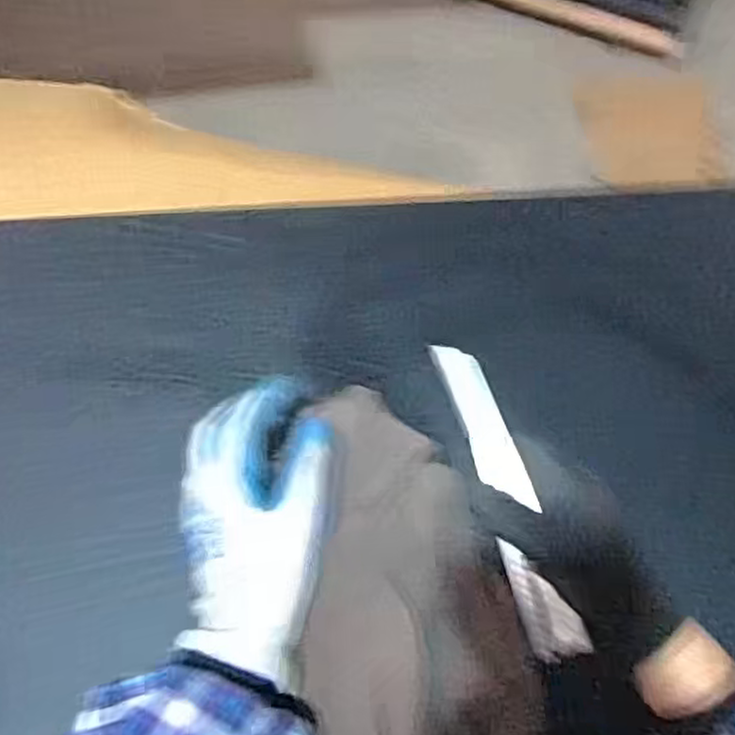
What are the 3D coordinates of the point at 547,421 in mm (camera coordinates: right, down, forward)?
(222, 67, 869)

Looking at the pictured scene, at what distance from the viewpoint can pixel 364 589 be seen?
43.4cm

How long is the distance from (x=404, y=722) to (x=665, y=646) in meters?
0.156

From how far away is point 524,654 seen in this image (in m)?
0.446

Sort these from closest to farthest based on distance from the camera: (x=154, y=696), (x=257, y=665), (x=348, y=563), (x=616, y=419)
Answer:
(x=154, y=696) < (x=257, y=665) < (x=348, y=563) < (x=616, y=419)

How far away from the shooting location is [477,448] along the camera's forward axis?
47.7cm

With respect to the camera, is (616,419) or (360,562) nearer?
(360,562)

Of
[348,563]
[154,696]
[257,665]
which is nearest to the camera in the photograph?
[154,696]

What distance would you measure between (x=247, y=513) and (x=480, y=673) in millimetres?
175

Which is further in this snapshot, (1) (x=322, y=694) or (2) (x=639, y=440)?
(2) (x=639, y=440)

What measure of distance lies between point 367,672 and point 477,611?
0.080m

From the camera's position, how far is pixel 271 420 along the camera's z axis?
447 mm

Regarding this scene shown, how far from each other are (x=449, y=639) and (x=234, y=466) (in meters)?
0.169

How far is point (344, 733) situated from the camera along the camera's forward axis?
16.22 inches

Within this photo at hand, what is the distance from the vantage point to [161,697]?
35.5cm

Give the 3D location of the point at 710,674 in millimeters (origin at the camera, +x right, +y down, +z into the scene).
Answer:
(189, 169, 384)

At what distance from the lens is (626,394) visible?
900 mm

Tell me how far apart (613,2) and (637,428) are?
1729mm

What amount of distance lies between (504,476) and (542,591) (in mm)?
75

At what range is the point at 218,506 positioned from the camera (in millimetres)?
414

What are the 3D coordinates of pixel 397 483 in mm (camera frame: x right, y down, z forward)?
(20, 75, 464)

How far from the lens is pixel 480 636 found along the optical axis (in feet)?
1.470

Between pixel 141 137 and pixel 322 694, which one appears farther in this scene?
pixel 141 137
